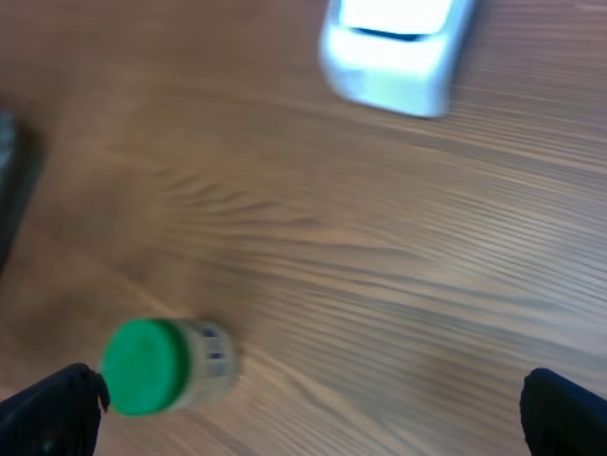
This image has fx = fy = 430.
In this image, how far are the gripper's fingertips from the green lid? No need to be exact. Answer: 0.23 metres.
